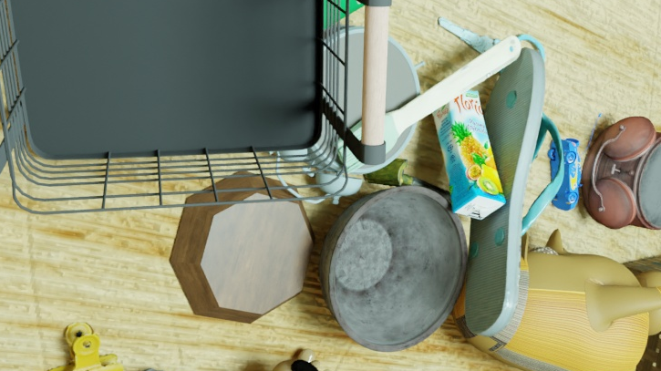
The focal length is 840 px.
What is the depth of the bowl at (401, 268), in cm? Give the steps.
Edges: (395, 186), (394, 351)
Actual span across the view ≈ 14.5 cm
Apparent span = √((395 - 394)² + (351 - 186)²) = 165 px
Depth = focal length · actual span / apparent span = 840 · 14.5 / 165 = 73.8 cm
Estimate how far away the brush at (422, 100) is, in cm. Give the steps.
Edges: (346, 169), (514, 36)
Actual span across the view ≈ 18.2 cm
Apparent span = √((514 - 346)² + (169 - 36)²) = 214 px
Depth = focal length · actual span / apparent span = 840 · 18.2 / 214 = 71.4 cm
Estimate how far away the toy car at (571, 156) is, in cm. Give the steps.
Edges: (597, 113), (571, 210)
Actual span across the view ≈ 10.5 cm
Apparent span = √((597 - 571)² + (210 - 113)²) = 100 px
Depth = focal length · actual span / apparent span = 840 · 10.5 / 100 = 88.2 cm
